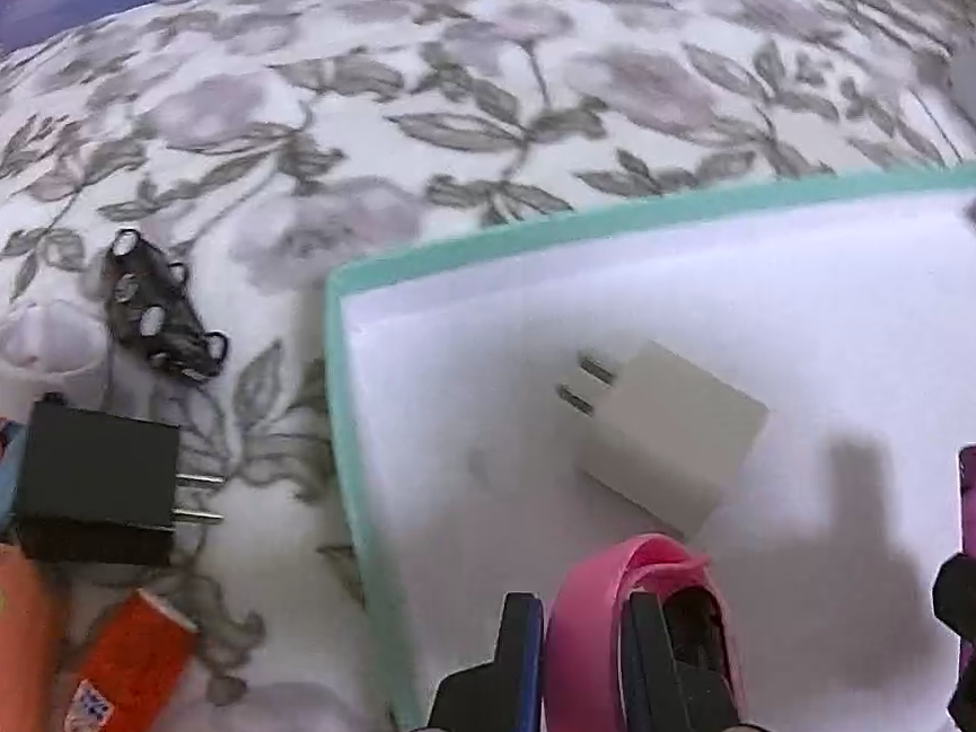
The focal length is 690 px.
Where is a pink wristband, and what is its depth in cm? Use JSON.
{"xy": [633, 581], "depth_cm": 12.0}
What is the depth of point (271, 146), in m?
0.273
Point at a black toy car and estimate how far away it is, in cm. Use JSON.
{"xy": [154, 317], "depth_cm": 19.0}
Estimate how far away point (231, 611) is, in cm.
18.5
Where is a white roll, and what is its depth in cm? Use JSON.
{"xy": [37, 349], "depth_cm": 19.7}
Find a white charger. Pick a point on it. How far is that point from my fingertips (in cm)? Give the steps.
Where the fingertips would meet: at (571, 617), depth: about 13.1 cm
White charger: at (670, 442), depth: about 18.6 cm
Ahead = object depth - fingertip depth = 18.6 - 13.1 = 5.5 cm
Right of the fingertips: about 2.7 cm
Down from the fingertips: about -3.3 cm
Straight-line distance = sqrt(ahead^2 + right^2 + down^2) = sqrt(5.5^2 + 2.7^2 + (-3.3)^2) = 7.0 cm
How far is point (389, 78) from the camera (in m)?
0.292
